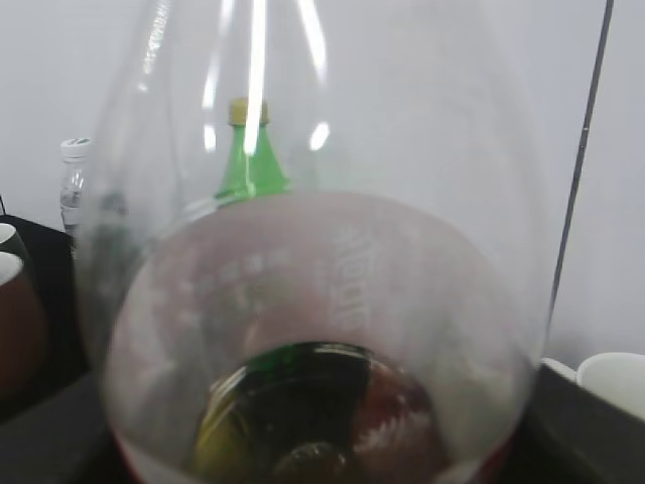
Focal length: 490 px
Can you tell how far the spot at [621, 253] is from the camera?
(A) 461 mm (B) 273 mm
A
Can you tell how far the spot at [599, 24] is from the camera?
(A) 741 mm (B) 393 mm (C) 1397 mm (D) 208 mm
B
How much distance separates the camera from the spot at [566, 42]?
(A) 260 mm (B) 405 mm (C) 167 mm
B
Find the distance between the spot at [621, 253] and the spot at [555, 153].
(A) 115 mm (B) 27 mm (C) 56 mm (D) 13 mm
A
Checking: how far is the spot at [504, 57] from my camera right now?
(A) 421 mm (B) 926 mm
A
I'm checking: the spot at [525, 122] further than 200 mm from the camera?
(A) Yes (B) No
A
